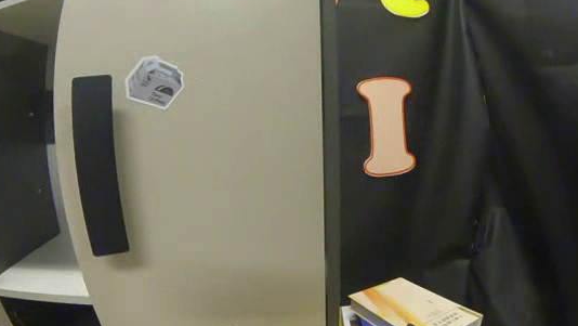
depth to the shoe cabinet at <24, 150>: 49.2 centimeters
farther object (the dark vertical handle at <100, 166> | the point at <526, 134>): the point at <526, 134>
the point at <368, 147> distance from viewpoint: 91.0 centimeters
